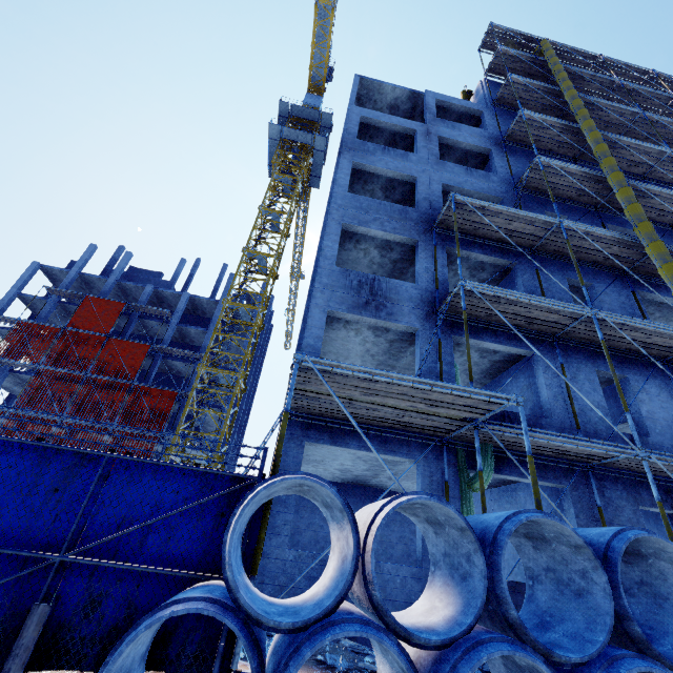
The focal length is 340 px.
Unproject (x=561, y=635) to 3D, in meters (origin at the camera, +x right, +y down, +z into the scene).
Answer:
(2.23, 2.97, 3.34)

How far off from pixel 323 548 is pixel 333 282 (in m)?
11.0

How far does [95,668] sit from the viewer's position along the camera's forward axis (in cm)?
342

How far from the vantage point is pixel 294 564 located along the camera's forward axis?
6.85 m

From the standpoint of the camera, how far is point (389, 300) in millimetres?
10859

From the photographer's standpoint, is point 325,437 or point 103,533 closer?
point 103,533

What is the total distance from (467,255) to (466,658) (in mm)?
12373

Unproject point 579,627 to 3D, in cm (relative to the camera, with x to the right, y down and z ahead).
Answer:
(238, 284, 329)

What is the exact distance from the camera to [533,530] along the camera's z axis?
3.90 metres

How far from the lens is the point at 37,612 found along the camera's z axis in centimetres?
308

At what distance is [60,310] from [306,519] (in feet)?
122

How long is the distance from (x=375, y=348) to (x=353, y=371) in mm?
7212

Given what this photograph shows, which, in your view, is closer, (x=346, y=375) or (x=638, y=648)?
(x=638, y=648)

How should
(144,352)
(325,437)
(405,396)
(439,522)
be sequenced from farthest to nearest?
(144,352), (325,437), (405,396), (439,522)

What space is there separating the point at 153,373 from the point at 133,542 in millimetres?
32386

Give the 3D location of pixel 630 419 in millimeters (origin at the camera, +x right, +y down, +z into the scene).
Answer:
(6994, 1964, 8008)

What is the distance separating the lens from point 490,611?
3.21 meters

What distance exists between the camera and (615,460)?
8.17 m

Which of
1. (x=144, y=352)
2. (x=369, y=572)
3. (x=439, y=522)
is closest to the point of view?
(x=369, y=572)

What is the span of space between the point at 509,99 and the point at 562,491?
68.1 feet

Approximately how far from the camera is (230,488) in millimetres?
4395

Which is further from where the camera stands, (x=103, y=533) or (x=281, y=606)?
(x=103, y=533)

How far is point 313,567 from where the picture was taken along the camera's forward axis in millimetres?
6883
